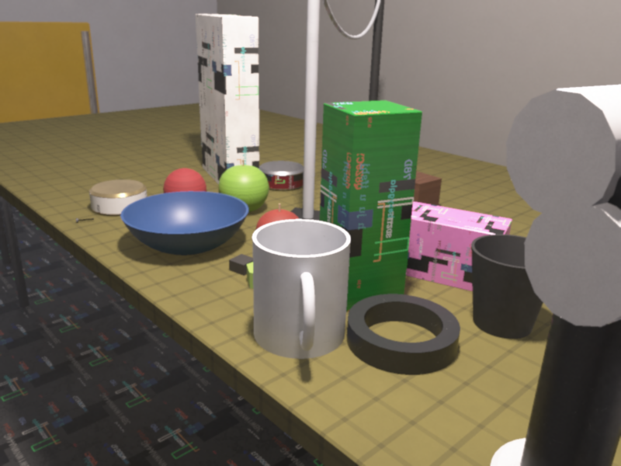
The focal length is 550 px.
[INFO] farther object (the can at pixel (x=115, y=196) | the box at pixel (x=371, y=189)): the can
[INFO] the point at (x=286, y=401) camera range: 46 cm
[INFO] Euclidean distance the point at (x=286, y=401) to the bowl at pixel (x=185, y=219): 41 cm
[INFO] the bowl at pixel (x=185, y=219) depth: 80 cm
[INFO] further back: the cup at pixel (x=502, y=287) or the point at (x=267, y=98): the point at (x=267, y=98)
[INFO] depth difference (the point at (x=424, y=12) farther than the point at (x=376, y=23)): 16 cm
[INFO] distance camera to the point at (x=427, y=117): 130 cm
[INFO] distance to the point at (x=350, y=297) minus distance to the point at (x=320, y=341): 8 cm
